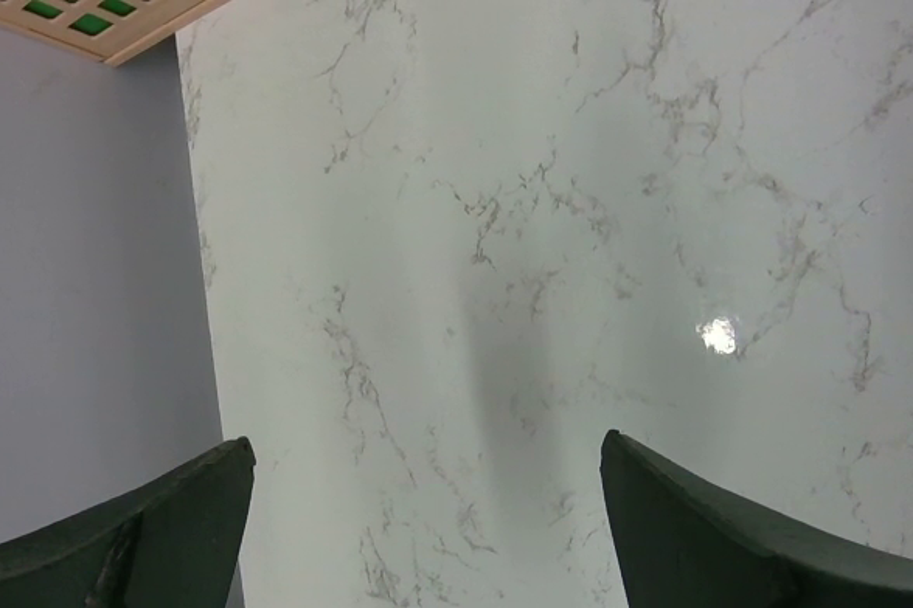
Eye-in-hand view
[request] How much does the wrist need to advance for the fingertips to be even with the peach plastic organiser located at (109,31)? Tell me briefly.
[reply] 255 mm from the fingertips.
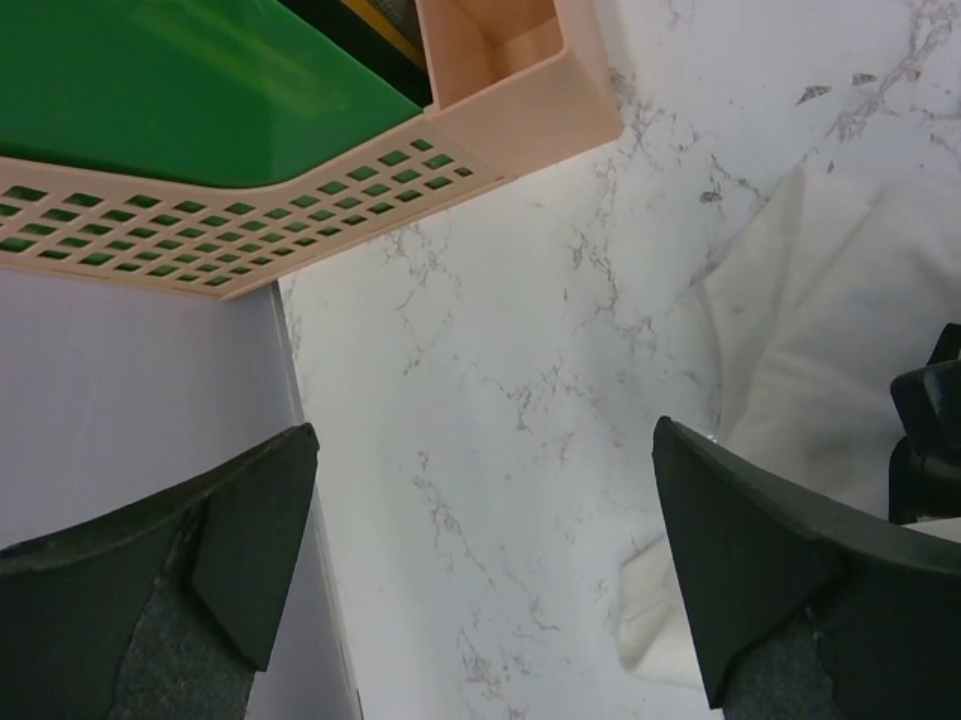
[request] How much does the wrist need to advance for the fingertips to be even with the white cloth located at (832,296)? Tell me briefly.
[reply] 111 mm from the fingertips.
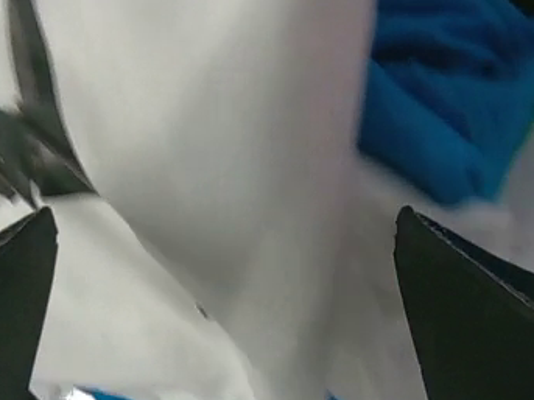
[request] How much does the wrist need to advance for the fingertips to be even with the cloth located at (464,67)? Tell me briefly.
[reply] 56 mm from the fingertips.
